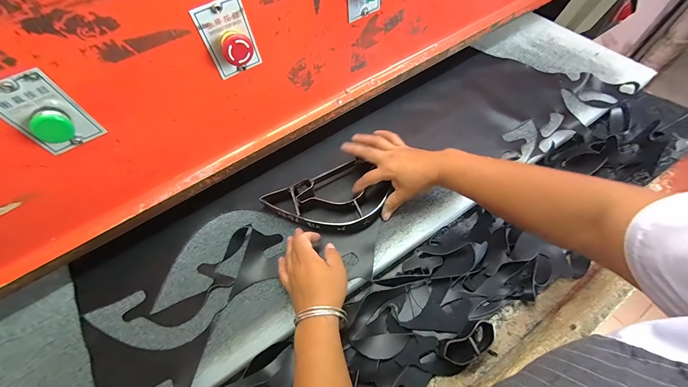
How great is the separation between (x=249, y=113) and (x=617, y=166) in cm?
65.9

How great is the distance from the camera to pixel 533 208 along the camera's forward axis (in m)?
0.354

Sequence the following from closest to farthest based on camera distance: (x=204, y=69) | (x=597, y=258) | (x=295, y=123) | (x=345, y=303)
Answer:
(x=597, y=258) → (x=204, y=69) → (x=345, y=303) → (x=295, y=123)

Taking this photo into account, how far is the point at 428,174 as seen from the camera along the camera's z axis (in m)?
0.424

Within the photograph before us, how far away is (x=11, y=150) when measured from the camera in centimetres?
38.1

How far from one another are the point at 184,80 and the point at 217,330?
0.343 m

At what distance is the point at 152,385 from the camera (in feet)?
1.258

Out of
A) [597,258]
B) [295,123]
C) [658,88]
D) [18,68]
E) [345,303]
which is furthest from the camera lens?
[658,88]

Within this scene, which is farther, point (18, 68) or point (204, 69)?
point (204, 69)

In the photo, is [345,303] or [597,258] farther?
[345,303]

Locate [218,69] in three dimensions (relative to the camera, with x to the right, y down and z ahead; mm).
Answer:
(-166, -164, 382)

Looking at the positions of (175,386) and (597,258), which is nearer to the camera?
(597,258)

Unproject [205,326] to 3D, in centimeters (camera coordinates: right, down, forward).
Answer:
(-19.9, 19.2, 41.6)

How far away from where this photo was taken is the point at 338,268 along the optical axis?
39.0 centimetres

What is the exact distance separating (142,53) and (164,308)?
1.147ft

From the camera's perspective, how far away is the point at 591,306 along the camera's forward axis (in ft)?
1.268

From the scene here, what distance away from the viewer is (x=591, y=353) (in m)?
0.222

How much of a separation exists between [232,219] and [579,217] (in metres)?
0.490

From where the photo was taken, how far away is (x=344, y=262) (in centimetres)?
45.4

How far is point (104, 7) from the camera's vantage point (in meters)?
0.278

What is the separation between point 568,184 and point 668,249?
0.113m

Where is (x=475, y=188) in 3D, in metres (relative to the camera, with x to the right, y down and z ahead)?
(0.180, -0.007, 0.398)

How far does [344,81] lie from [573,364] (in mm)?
493
